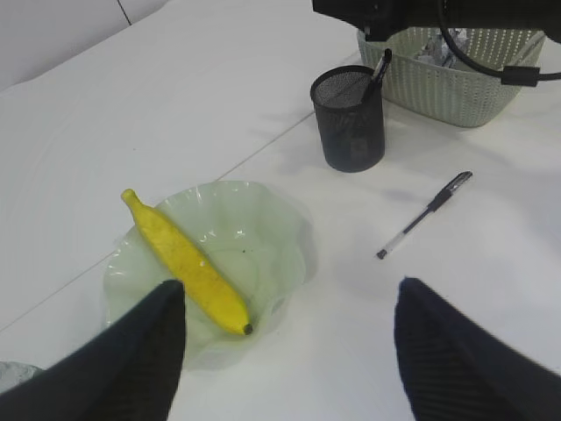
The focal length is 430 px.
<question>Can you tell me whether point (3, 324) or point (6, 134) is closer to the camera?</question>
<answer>point (3, 324)</answer>
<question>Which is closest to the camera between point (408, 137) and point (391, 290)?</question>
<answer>point (391, 290)</answer>
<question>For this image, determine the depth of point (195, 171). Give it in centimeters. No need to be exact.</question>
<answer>62</answer>
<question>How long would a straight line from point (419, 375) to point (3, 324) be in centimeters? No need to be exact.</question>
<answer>57</answer>
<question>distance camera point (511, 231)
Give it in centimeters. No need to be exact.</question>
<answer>45</answer>
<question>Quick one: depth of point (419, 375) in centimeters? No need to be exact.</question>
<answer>10</answer>
